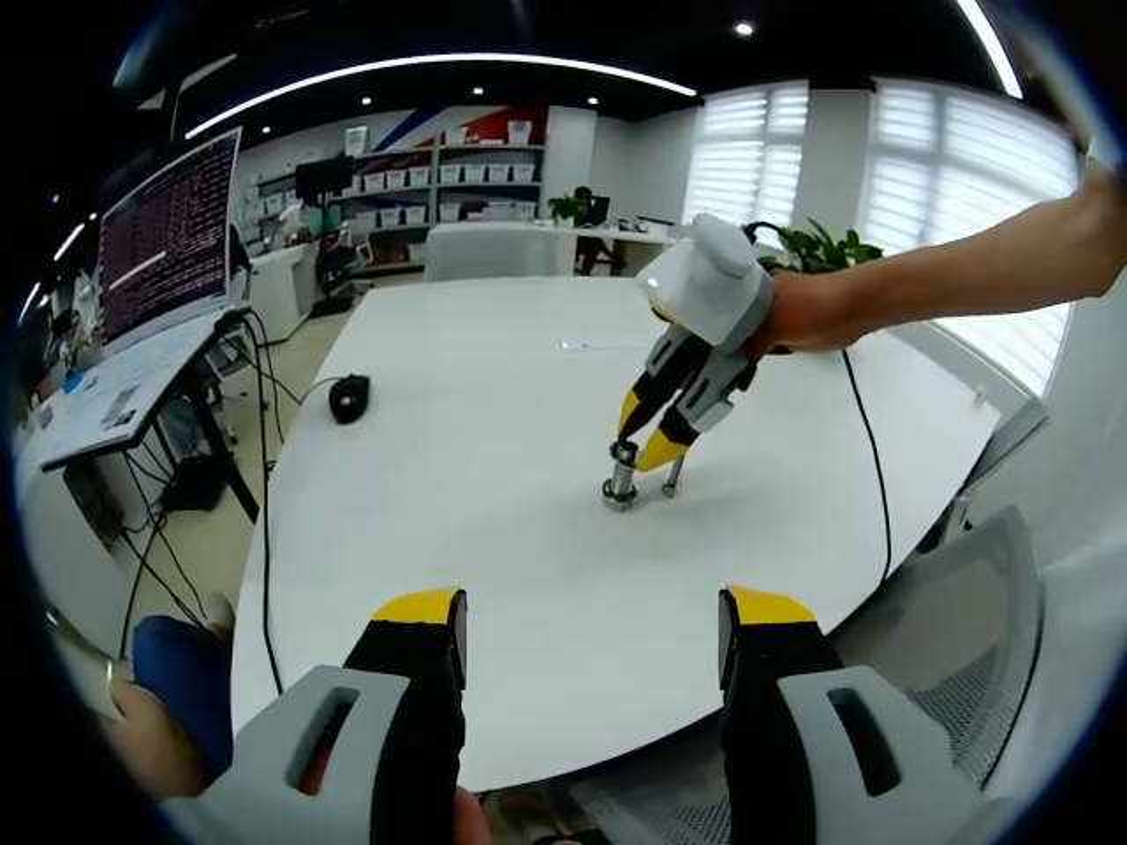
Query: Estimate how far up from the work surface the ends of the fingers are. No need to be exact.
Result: 15 centimetres
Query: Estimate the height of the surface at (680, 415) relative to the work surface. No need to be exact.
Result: 12 centimetres
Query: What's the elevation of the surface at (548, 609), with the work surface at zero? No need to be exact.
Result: 0 centimetres
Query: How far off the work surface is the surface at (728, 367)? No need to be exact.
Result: 17 centimetres
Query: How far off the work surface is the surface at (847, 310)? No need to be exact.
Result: 23 centimetres
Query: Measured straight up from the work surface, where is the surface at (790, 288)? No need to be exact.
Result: 23 centimetres
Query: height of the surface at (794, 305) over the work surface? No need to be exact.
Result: 22 centimetres
